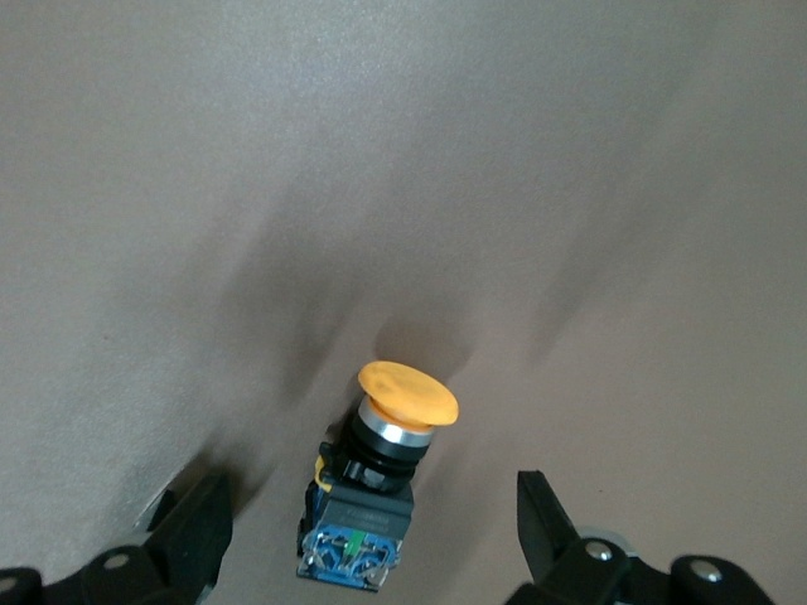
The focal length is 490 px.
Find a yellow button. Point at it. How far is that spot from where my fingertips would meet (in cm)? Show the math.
Where the fingertips would meet: pixel (374, 482), depth ~ 16.4 cm
Yellow button: pixel (407, 393), depth ~ 16.9 cm
Ahead = object depth - fingertip depth = 16.9 - 16.4 = 0.5 cm
Right of the fingertips ~ 1.1 cm
Down from the fingertips ~ -2.9 cm
Straight-line distance = sqrt(ahead**2 + right**2 + down**2) = sqrt(0.5**2 + 1.1**2 + (-2.9)**2) = 3.1 cm
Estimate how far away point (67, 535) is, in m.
0.185
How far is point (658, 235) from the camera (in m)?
0.206
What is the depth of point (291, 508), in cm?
20.1
